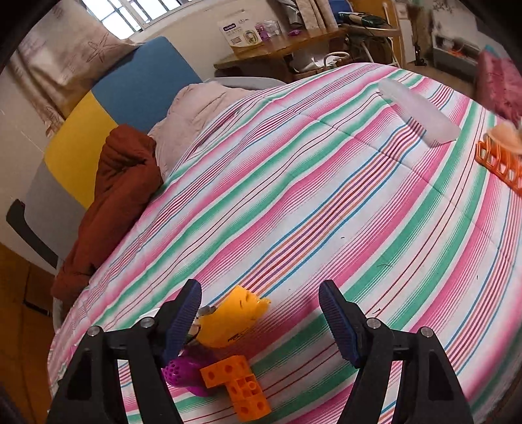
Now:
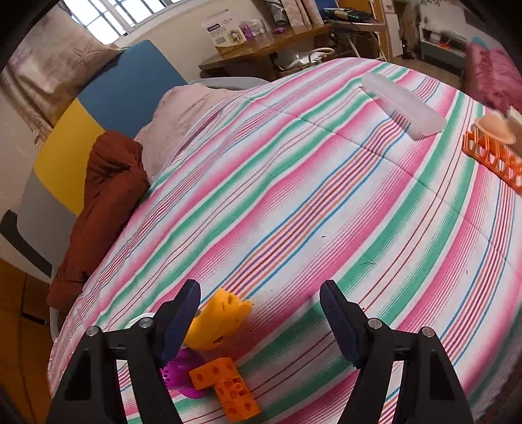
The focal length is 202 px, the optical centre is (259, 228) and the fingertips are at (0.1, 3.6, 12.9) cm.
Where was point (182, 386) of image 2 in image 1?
[192, 384]
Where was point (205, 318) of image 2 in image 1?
[219, 316]
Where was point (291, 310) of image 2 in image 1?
[308, 309]
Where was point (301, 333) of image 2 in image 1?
[317, 333]
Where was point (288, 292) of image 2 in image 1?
[306, 291]
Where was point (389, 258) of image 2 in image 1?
[404, 261]
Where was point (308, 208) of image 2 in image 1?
[328, 209]
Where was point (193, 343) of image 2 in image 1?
[206, 340]
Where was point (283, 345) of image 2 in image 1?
[299, 345]
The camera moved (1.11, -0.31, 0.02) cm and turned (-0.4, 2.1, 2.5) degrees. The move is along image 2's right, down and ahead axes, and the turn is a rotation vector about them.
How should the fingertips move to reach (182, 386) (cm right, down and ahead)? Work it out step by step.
Match in image 1: (192, 384)
Lens distortion: too large to triangulate
Depth ≈ 12.7 cm
Right of the camera ≈ -6.8 cm
Down from the camera ≈ 14.1 cm
From the fingertips = (right, down, depth) - fingertips = (-6.8, 14.1, 12.7) - (0.1, 3.6, 12.9) = (-6.9, 10.5, -0.2) cm
Would the fingertips close on that exact spot? no
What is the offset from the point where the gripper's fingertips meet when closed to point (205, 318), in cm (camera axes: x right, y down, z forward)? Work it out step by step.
Match in image 1: (219, 316)
Lens distortion: too large to triangulate
Depth ≈ 15.2 cm
Right of the camera ≈ -4.6 cm
Down from the camera ≈ 7.6 cm
From the fingertips = (right, down, depth) - fingertips = (-4.6, 7.6, 15.2) - (0.1, 3.6, 12.9) = (-4.7, 4.0, 2.3) cm
Would the fingertips close on that exact spot? no
